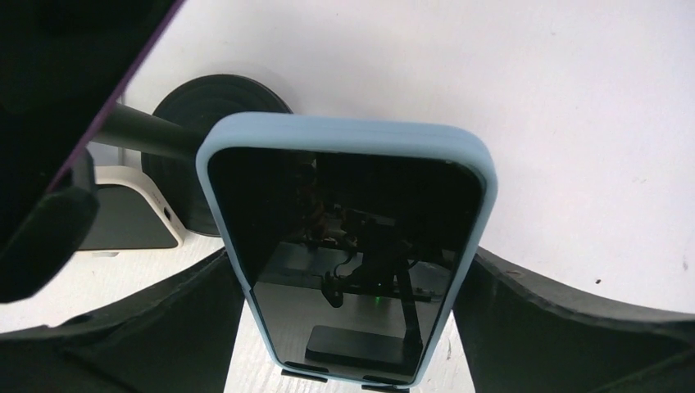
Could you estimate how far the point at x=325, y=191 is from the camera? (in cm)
9.3 centimeters
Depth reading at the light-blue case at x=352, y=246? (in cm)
10.7 centimeters
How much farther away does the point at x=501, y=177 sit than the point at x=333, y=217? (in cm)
13.9 centimeters
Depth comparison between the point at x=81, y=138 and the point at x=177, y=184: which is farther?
the point at x=177, y=184
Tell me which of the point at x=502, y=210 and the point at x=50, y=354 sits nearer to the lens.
the point at x=50, y=354
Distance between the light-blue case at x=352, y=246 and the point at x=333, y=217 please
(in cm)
1.3 centimeters
